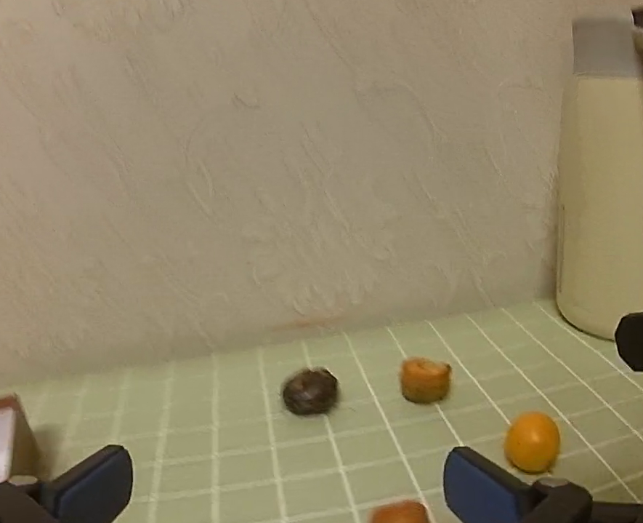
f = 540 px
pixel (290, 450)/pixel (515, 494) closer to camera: pixel (515, 494)
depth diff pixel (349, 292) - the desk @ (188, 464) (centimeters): 18
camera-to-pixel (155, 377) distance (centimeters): 43
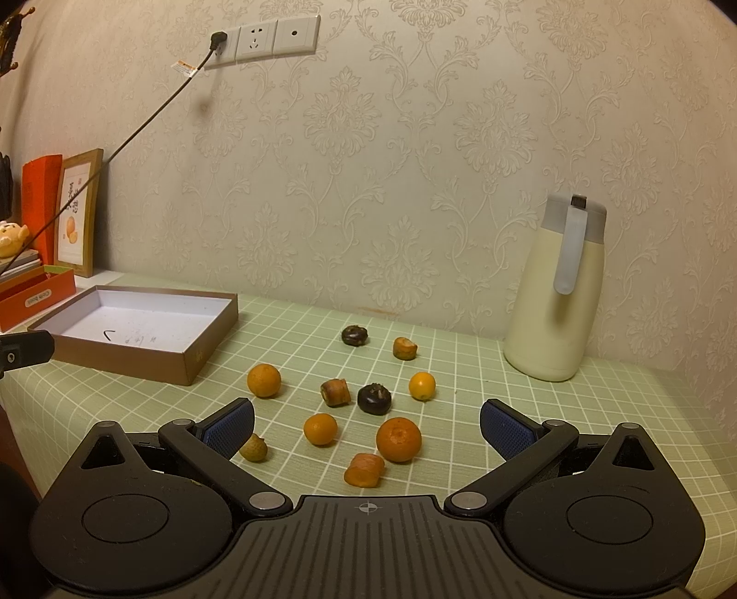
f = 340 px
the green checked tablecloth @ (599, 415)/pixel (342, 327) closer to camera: green checked tablecloth @ (599, 415)
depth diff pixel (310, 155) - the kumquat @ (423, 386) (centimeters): 17
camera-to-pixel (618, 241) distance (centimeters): 49
